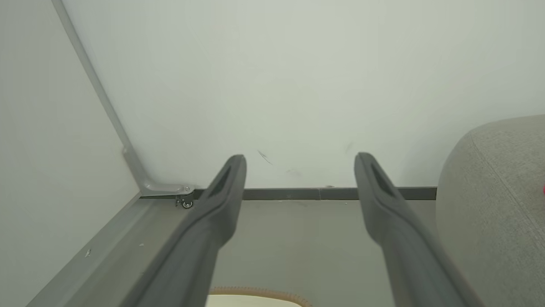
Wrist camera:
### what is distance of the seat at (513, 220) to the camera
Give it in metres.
Approx. 0.304 metres

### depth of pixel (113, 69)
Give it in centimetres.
Approx. 88.6 centimetres

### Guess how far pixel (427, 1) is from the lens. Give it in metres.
Approx. 0.568 metres

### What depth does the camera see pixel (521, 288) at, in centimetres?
Approx. 25.9 centimetres

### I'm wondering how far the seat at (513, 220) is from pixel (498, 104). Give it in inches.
Approx. 17.6 inches

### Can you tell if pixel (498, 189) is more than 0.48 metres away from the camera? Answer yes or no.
No

